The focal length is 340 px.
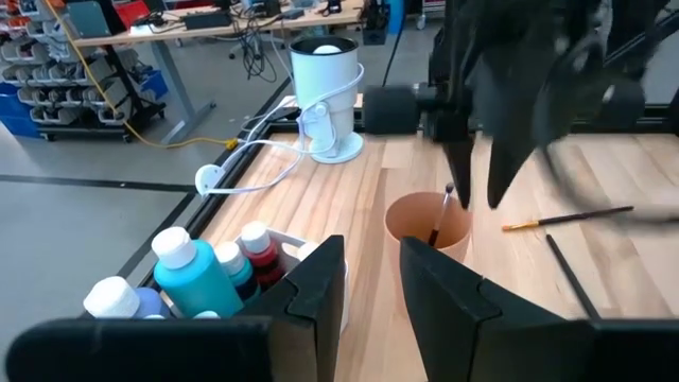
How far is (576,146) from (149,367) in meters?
0.672

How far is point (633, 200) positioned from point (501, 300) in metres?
0.537

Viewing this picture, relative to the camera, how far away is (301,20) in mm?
1796

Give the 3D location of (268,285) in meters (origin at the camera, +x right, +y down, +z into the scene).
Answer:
(-0.082, 0.102, 0.382)

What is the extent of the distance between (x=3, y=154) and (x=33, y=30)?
1202 mm

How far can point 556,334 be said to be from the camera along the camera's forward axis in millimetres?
39

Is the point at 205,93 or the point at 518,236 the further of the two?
the point at 205,93

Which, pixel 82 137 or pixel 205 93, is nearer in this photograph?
pixel 82 137

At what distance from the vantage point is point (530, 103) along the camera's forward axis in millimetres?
183

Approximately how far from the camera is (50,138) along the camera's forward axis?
287.2 cm

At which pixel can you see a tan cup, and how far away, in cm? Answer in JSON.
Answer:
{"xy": [427, 225], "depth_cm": 33.3}

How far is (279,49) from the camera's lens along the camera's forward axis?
11.721ft

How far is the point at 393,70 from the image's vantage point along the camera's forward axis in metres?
3.093

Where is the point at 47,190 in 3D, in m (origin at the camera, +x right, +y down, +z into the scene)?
(-1.976, -0.024, 2.274)

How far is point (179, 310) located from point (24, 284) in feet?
6.464

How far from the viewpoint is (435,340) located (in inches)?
3.02

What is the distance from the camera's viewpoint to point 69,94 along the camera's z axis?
8.242 feet
